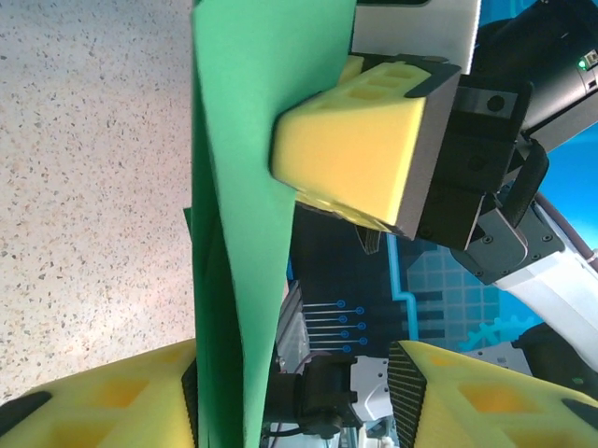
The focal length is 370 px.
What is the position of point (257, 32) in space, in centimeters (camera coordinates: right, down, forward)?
(-0.8, -3.8, 7.1)

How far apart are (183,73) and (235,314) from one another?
1.281 ft

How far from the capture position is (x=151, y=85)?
1.133ft

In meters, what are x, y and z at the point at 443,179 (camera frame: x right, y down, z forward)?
(0.057, -0.017, 0.143)

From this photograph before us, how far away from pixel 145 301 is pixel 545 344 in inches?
15.53

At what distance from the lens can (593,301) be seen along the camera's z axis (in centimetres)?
27.9

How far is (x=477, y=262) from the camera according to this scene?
9.39 inches

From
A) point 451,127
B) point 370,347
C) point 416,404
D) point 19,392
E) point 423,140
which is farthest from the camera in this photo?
point 370,347

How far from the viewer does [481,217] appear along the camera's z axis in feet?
0.713

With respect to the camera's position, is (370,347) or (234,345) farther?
(370,347)

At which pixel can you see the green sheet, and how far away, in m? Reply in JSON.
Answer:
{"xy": [244, 140], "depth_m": 0.076}

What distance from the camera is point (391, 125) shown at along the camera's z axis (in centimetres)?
8.9

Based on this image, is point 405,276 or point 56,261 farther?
point 405,276

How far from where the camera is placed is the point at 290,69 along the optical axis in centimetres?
8.4

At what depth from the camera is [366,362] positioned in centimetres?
44.5

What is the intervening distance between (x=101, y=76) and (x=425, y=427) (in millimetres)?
318

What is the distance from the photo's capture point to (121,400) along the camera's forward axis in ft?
0.225

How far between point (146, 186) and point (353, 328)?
1.892ft
